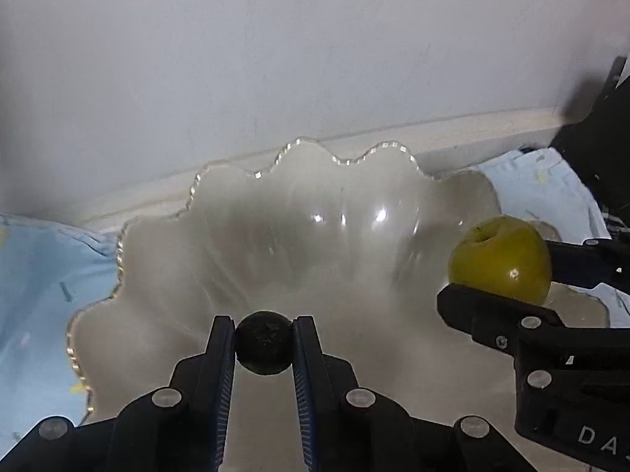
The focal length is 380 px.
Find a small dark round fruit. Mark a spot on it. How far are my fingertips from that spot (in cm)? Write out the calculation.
Where the fingertips would meet: pixel (262, 329), depth ≈ 13.1 cm
Small dark round fruit: pixel (265, 335), depth ≈ 11.7 cm
Ahead = object depth − fingertip depth = 11.7 − 13.1 = -1.4 cm
Right of the fingertips ≈ 0.1 cm
Down from the fingertips ≈ -0.1 cm
Distance = √(ahead² + right² + down²) = √((-1.4)² + 0.1² + (-0.1)²) = 1.4 cm
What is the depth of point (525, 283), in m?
0.119
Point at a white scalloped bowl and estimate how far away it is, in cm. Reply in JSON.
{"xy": [350, 244], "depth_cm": 24.6}
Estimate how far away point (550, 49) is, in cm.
26.0
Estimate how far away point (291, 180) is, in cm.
24.0
